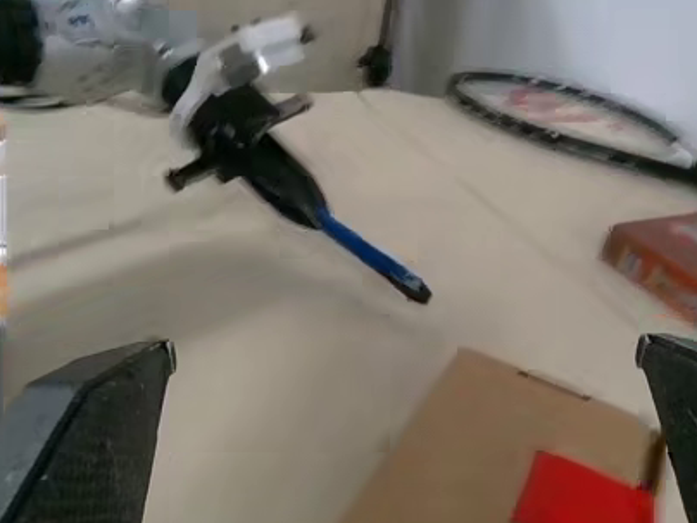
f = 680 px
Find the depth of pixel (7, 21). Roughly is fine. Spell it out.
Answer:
three hundred sixty-nine millimetres
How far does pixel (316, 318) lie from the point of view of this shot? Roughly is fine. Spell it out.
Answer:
four hundred six millimetres
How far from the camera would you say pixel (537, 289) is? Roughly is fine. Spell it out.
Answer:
four hundred eighty millimetres
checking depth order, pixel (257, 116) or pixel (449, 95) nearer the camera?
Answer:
pixel (257, 116)
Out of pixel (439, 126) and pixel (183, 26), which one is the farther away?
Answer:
pixel (439, 126)
